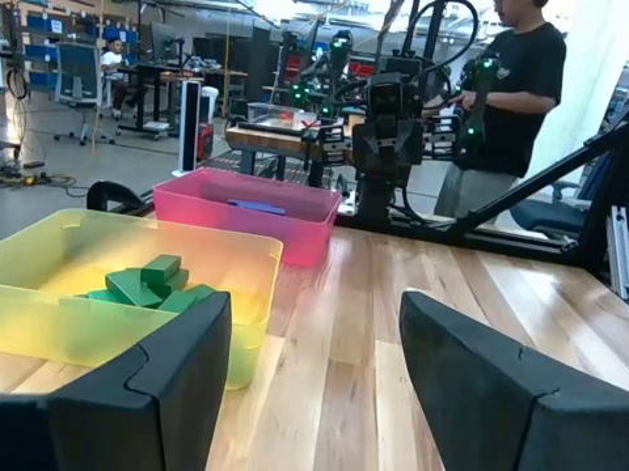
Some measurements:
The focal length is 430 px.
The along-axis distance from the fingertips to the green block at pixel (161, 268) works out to 29.0 cm.
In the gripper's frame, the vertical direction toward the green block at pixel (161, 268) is down.
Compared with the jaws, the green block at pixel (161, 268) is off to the left.
